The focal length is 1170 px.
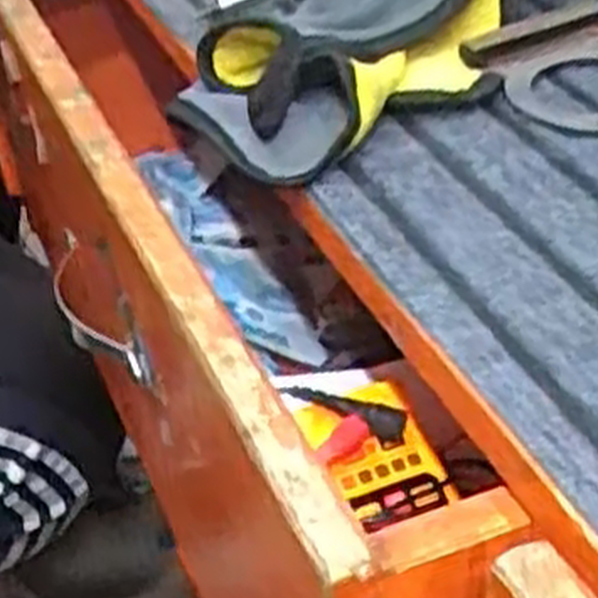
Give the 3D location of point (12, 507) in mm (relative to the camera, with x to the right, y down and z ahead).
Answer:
(-188, 138, 762)

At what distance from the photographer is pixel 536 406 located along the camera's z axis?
1.119 feet

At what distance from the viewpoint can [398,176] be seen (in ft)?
1.489

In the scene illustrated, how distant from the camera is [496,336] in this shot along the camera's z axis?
1.204ft

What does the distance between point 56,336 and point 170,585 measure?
0.625 metres

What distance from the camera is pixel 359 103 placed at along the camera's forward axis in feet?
1.485

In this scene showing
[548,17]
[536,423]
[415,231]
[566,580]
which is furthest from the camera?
[548,17]

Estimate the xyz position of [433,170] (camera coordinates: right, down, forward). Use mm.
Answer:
(52, -48, 454)

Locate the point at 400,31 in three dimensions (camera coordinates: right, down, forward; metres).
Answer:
(0.044, -0.115, 0.522)

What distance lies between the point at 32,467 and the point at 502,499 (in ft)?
1.502

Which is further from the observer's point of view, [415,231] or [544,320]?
[415,231]

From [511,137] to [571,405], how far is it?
6.71 inches

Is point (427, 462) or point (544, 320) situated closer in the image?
point (544, 320)

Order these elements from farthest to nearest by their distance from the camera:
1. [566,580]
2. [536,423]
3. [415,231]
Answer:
[415,231], [536,423], [566,580]

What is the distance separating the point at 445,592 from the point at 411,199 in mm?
160

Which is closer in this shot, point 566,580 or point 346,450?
point 566,580

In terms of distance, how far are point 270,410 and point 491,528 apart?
0.244ft

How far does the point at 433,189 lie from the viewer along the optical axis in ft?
1.460

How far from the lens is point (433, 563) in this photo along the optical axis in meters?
0.331

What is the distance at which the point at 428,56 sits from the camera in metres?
0.518

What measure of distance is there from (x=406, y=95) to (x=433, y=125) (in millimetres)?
20

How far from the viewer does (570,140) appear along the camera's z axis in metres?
0.468

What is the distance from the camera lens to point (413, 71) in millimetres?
505
